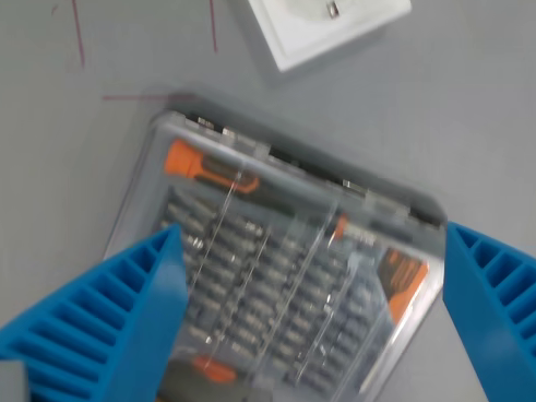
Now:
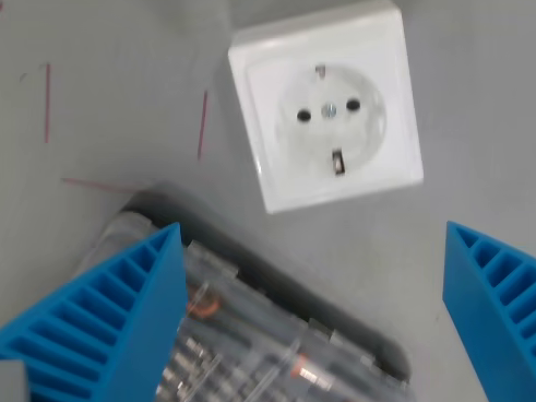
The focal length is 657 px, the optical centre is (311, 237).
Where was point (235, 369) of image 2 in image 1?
[285, 241]
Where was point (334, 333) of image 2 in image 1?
[368, 192]
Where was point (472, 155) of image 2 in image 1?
out of view
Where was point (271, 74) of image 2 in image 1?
out of view
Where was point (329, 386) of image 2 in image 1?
[372, 241]
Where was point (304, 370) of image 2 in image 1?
[346, 231]
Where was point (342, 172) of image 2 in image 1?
[337, 15]
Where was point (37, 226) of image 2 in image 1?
[91, 145]
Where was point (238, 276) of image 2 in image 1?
[271, 153]
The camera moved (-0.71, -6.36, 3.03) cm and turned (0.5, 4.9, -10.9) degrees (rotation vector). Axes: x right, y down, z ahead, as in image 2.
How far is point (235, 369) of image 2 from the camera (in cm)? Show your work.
Match in image 1: (285, 241)
Lens distortion: small
Without the rotation = (285, 241) rotated by (-0.5, -4.9, 10.9) degrees = (228, 236)
Parallax in y = 236 − 369 = -133 px
Pixels from centre = 236 − 237 = -1 px
Depth = (focal length × move down − pixels from centre × move ahead) ÷ parallax = (657 × (-6.36) − (-1) × 3.03) ÷ (-133) = (-4178.52 − (-3.03)) ÷ (-133) = -4175.49 ÷ (-133) = 31.4 cm
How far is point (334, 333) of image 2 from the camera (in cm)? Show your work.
Match in image 1: (368, 192)
Lens distortion: small
Without the rotation = (368, 192) rotated by (-0.5, -4.9, 10.9) degrees = (319, 204)
Parallax in y = 204 − 333 = -129 px
Pixels from centre = 204 − 237 = -33 px
Depth = (focal length × move down − pixels from centre × move ahead) ÷ parallax = (657 × (-6.36) − (-33) × 3.03) ÷ (-129) = (-4178.52 − (-99.99)) ÷ (-129) = -4078.53 ÷ (-129) = 31.6 cm
